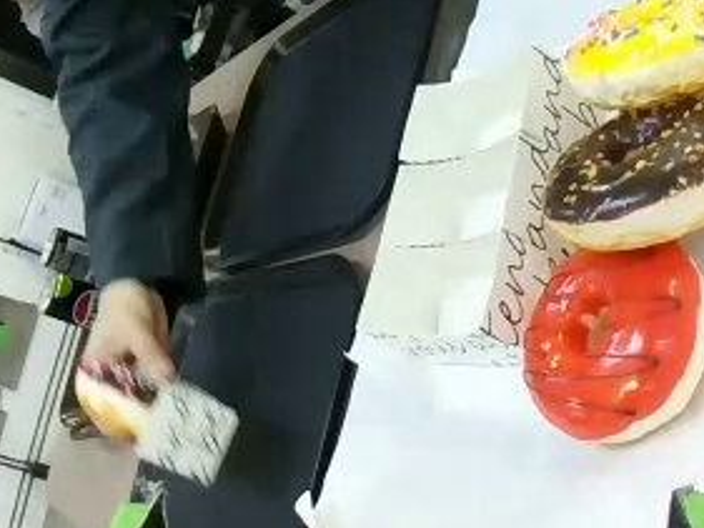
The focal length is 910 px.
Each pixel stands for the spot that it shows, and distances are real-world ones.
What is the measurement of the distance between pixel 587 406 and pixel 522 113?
6.14 inches

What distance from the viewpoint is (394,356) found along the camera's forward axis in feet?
1.645

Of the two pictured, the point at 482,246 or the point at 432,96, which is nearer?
the point at 482,246

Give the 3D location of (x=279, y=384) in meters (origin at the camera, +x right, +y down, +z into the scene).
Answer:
(-0.055, 0.091, 0.679)

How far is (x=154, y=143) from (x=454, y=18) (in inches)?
12.14

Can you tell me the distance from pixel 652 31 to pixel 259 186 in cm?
52.3

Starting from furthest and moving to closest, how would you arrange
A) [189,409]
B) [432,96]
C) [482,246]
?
[189,409], [432,96], [482,246]

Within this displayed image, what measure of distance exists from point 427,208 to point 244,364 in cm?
31.3

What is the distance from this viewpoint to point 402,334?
0.465 m

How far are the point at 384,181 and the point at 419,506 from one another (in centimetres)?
27.6

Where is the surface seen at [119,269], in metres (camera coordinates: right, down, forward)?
(-0.206, 0.005, 0.785)

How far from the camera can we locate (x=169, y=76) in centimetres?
84.0

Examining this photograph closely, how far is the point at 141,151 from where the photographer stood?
0.800m

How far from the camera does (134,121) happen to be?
80.1 cm

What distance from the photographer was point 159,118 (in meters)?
0.815

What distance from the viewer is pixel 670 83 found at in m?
0.368

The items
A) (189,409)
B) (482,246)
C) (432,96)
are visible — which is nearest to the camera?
(482,246)

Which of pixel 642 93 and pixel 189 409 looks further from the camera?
pixel 189 409

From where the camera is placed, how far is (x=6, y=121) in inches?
165.43

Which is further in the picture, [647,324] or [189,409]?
[189,409]

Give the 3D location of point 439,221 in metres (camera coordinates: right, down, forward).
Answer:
(0.046, -0.022, 0.470)

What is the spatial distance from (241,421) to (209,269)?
223 mm

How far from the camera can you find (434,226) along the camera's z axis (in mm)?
473
